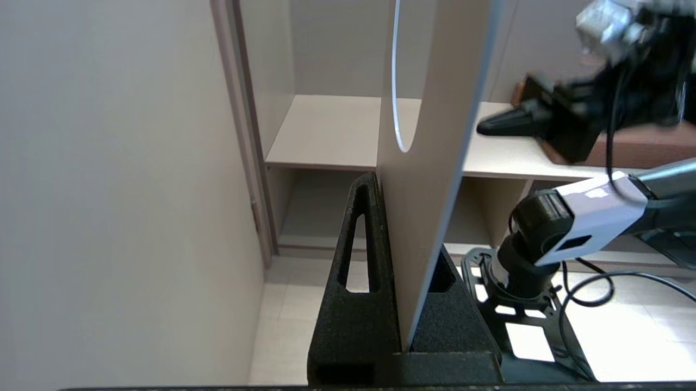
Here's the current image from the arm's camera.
Q: Is the surface at (x=269, y=59) farther from the camera than the surface at (x=36, y=330)?
A: yep
Q: What's the depth of the surface at (x=299, y=305) in this frame?
A: 41.9 inches
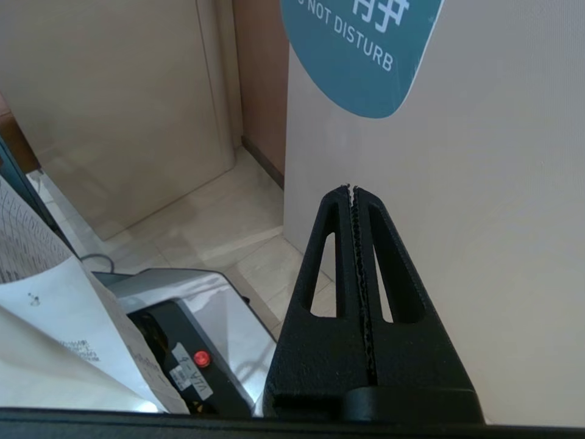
Q: Is the surface at (x=534, y=246) farther from the camera than the surface at (x=89, y=46)?
A: nope
Q: What's the depth of the surface at (x=543, y=355) in this frame?
A: 20.0 inches
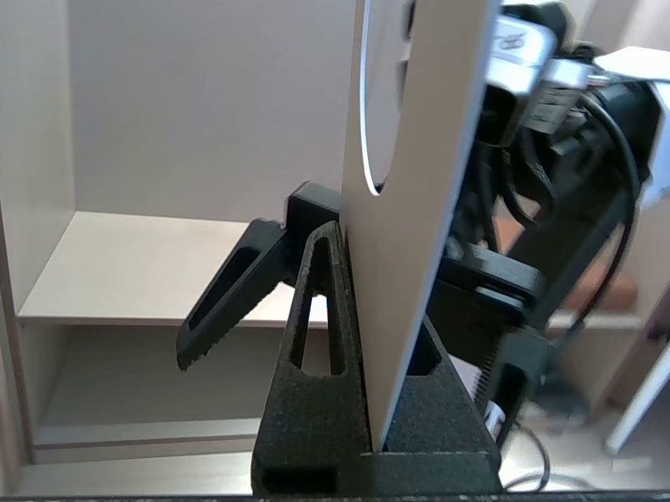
Q: Is the surface at (x=154, y=304) farther from the camera than the surface at (x=334, y=67)?
A: nope
Q: What's the depth of the surface at (x=81, y=144) in this frame?
A: 39.7 inches
